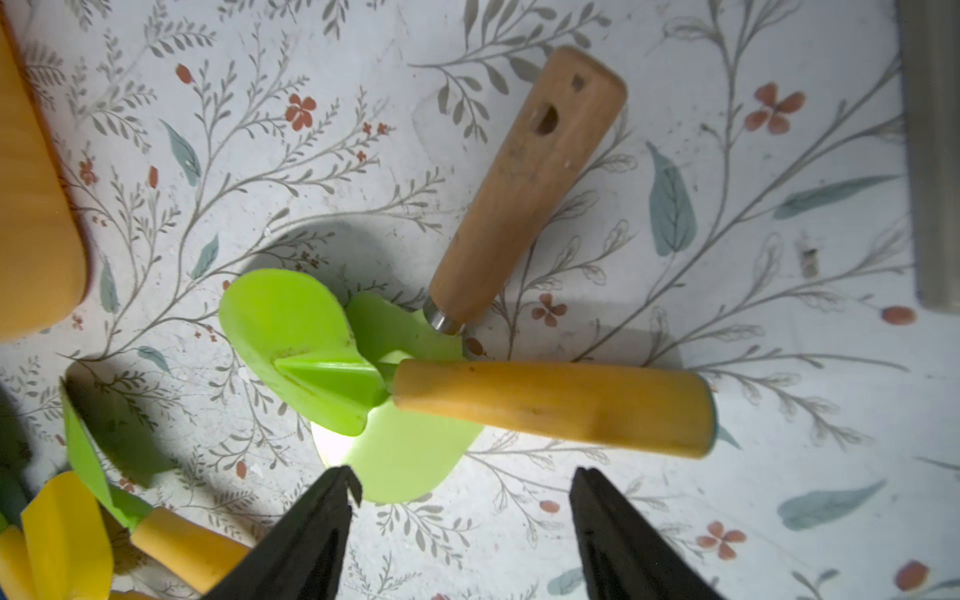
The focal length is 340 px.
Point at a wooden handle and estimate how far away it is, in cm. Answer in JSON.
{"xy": [578, 94], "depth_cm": 8.5}
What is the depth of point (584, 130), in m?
0.09
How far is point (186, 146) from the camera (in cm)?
16.2
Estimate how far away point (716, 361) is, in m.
0.12
